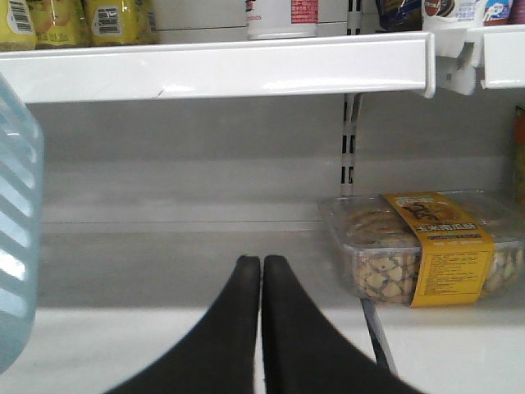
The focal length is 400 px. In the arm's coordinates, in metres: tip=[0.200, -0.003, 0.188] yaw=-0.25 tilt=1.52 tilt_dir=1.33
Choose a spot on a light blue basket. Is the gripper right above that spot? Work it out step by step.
Light blue basket: at (20, 133)
Spot straight below the gripper: below the picture
Error right in the picture ≈ -0.139 m
Error up in the picture ≈ 0.134 m
Picture right, in the arm's axes = (cos(yaw), sin(yaw)) = (cos(-0.25), sin(-0.25)) = (0.969, -0.247)
Picture up, in the arm's axes = (-sin(yaw), cos(yaw)) = (0.247, 0.969)
Move = error right × picture right + error up × picture up = -0.139 × (0.969, -0.247) + 0.134 × (0.247, 0.969) = (-0.102, 0.164) m
Target = tip + move = (0.200, -0.003) + (-0.102, 0.164) = (0.098, 0.161) m
Length of the move = √((-0.102)² + 0.164²) = 0.193 m
Lined up (within 0.02 m)? 0.193 ≥ 0.02, so no
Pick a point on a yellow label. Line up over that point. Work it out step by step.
Yellow label: at (458, 248)
Spot straight below the gripper: below the picture
Error right in the picture ≈ 0.194 m
Error up in the picture ≈ 0.254 m
Picture right, in the arm's axes = (cos(yaw), sin(yaw)) = (cos(-0.25), sin(-0.25)) = (0.969, -0.247)
Picture up, in the arm's axes = (-sin(yaw), cos(yaw)) = (0.247, 0.969)
Move = error right × picture right + error up × picture up = 0.194 × (0.969, -0.247) + 0.254 × (0.247, 0.969) = (0.251, 0.198) m
Target = tip + move = (0.200, -0.003) + (0.251, 0.198) = (0.451, 0.195) m
Length of the move = √(0.251² + 0.198²) = 0.320 m
Already lined up (within 0.02 m)? 0.320 ≥ 0.02, so no
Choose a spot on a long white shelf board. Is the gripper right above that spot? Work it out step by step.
Long white shelf board: at (374, 61)
Spot straight below the gripper: below the picture
Error right in the picture ≈ 0.067 m
Error up in the picture ≈ 0.143 m
Picture right, in the arm's axes = (cos(yaw), sin(yaw)) = (cos(-0.25), sin(-0.25)) = (0.969, -0.247)
Picture up, in the arm's axes = (-sin(yaw), cos(yaw)) = (0.247, 0.969)
Move = error right × picture right + error up × picture up = 0.067 × (0.969, -0.247) + 0.143 × (0.247, 0.969) = (0.100, 0.122) m
Target = tip + move = (0.200, -0.003) + (0.100, 0.122) = (0.300, 0.119) m
Length of the move = √(0.100² + 0.122²) = 0.158 m
Lined up (within 0.02 m)? 0.158 ≥ 0.02, so no
